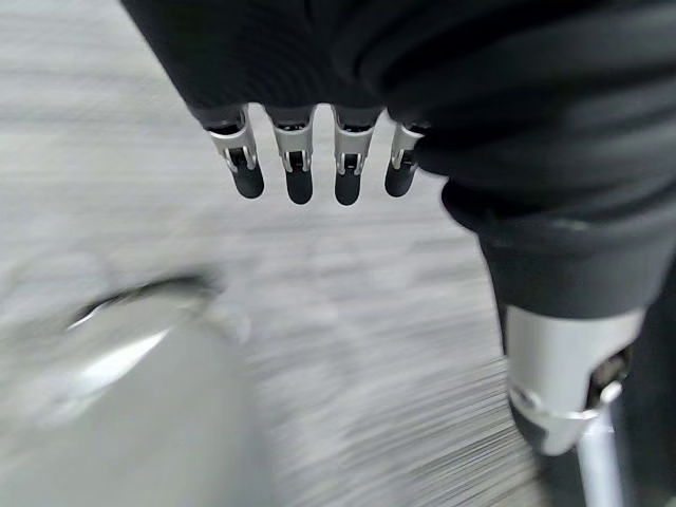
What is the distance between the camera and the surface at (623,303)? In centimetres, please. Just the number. 6.2
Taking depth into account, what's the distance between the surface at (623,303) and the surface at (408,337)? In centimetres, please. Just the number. 65.7
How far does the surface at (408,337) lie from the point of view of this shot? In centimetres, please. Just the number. 70.1
